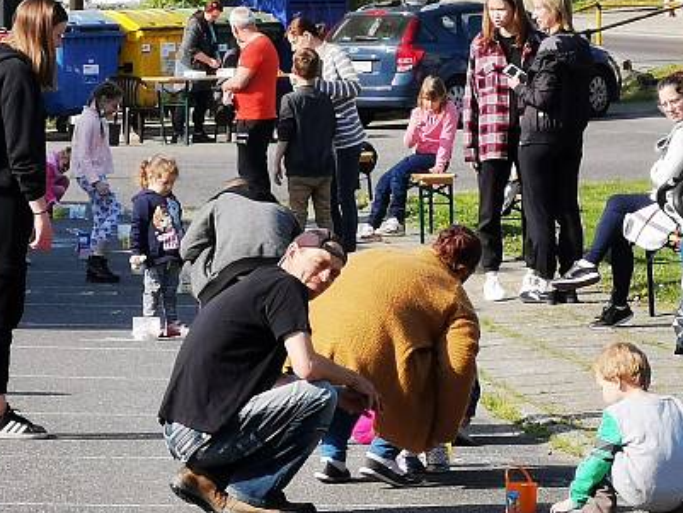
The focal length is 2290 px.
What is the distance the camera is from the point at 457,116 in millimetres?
21384

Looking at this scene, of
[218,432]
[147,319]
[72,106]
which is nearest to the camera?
[218,432]

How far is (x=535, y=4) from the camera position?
50.6ft

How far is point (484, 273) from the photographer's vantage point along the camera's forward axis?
1683cm

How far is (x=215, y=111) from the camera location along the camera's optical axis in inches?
1232

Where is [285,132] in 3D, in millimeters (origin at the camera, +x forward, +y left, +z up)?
(16961, 416, 921)

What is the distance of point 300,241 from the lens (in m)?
10.6

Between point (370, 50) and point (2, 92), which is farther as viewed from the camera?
point (370, 50)

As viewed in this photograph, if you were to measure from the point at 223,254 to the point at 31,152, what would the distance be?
1.27 m

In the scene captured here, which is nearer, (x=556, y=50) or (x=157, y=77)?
(x=556, y=50)

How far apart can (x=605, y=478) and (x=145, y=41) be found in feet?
79.1

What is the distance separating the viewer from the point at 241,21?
18756 millimetres

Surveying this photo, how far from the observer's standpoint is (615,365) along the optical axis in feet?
31.1

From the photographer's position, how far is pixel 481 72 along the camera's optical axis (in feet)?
51.5

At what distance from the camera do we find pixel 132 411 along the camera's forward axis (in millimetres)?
12049

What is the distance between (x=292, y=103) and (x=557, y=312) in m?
2.80

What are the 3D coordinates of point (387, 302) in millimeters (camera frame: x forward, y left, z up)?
(10030, -201, -201)

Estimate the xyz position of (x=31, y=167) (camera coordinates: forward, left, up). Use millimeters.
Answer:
(10759, 1459, 416)

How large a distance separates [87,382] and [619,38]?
42.5m

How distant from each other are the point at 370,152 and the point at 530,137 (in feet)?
17.7

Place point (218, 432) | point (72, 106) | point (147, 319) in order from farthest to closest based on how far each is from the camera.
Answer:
point (72, 106), point (147, 319), point (218, 432)

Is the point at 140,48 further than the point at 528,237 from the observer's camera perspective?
Yes

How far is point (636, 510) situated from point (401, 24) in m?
23.6
